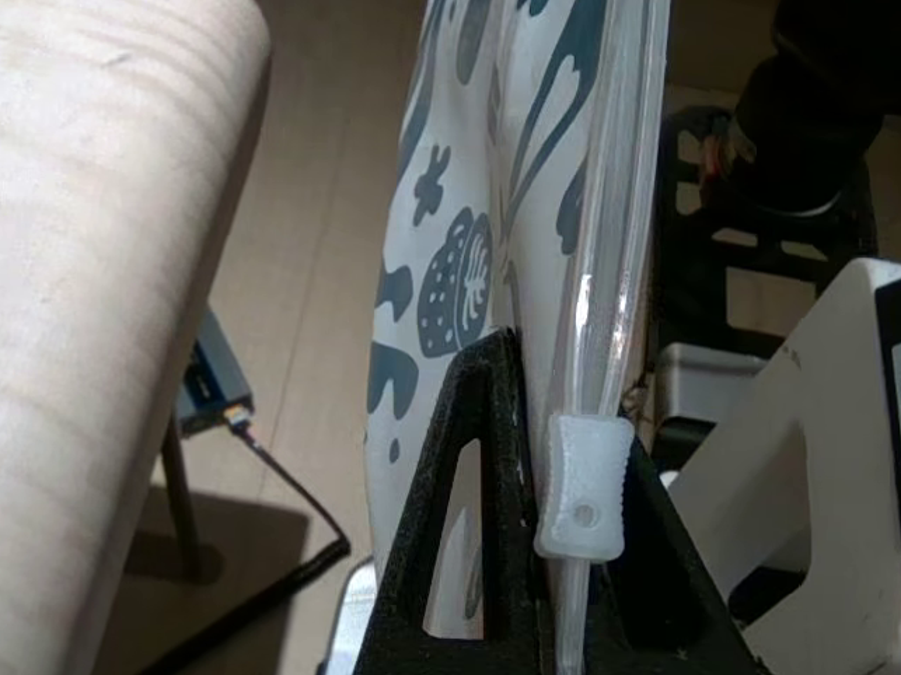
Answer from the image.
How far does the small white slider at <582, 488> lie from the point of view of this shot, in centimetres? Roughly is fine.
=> 9cm
